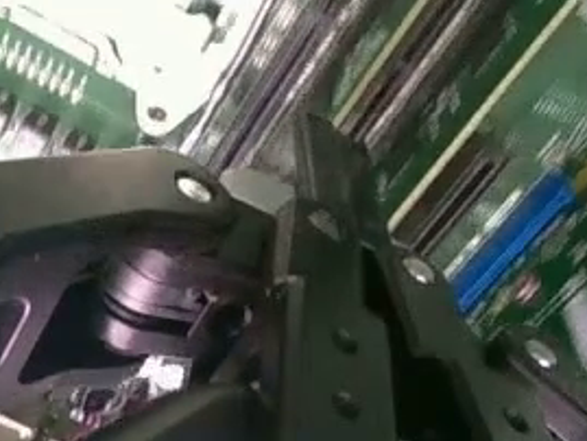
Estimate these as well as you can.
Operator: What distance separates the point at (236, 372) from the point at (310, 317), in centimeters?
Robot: ~1.1 cm
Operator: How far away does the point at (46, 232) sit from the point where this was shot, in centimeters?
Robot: ~9.5 cm
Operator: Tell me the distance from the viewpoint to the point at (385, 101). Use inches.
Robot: ~7.6 in
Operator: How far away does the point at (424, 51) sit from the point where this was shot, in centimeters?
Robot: ~18.6 cm
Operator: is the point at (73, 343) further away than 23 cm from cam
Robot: No
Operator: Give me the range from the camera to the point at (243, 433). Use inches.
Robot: ~3.4 in
